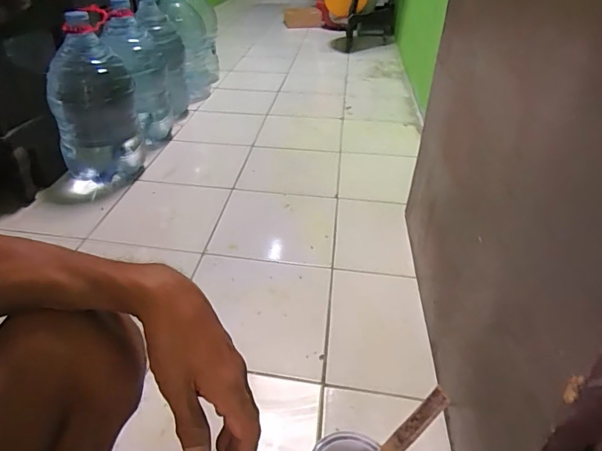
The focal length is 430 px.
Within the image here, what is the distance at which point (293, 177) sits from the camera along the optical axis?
1.360m

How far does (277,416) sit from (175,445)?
16.3 cm

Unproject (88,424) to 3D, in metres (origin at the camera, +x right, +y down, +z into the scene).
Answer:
(-0.170, 0.158, 0.336)

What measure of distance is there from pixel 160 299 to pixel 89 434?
144mm

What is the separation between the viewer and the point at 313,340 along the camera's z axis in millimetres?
839

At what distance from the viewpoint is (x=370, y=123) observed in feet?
5.741

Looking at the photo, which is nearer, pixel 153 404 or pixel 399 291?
pixel 153 404

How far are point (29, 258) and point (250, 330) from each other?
1.880ft

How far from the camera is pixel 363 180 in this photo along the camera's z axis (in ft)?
4.747

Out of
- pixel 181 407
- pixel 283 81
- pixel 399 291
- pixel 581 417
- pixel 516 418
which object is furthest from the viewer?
pixel 283 81

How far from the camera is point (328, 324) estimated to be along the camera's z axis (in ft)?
2.891

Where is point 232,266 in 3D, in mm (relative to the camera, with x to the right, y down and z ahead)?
(-162, 96, 1010)

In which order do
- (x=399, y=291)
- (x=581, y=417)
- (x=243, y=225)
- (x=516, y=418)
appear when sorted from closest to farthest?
1. (x=581, y=417)
2. (x=516, y=418)
3. (x=399, y=291)
4. (x=243, y=225)

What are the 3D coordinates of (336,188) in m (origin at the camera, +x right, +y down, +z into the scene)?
(0.102, -0.110, 1.297)

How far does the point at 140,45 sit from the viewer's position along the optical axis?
1.464 metres

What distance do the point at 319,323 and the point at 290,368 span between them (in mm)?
125

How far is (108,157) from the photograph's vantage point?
4.140 ft

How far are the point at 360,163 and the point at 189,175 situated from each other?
630mm

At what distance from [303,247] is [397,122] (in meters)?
0.889

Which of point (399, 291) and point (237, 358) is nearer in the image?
point (237, 358)

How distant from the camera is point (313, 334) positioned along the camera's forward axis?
2.801 feet

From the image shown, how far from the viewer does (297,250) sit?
1059 mm
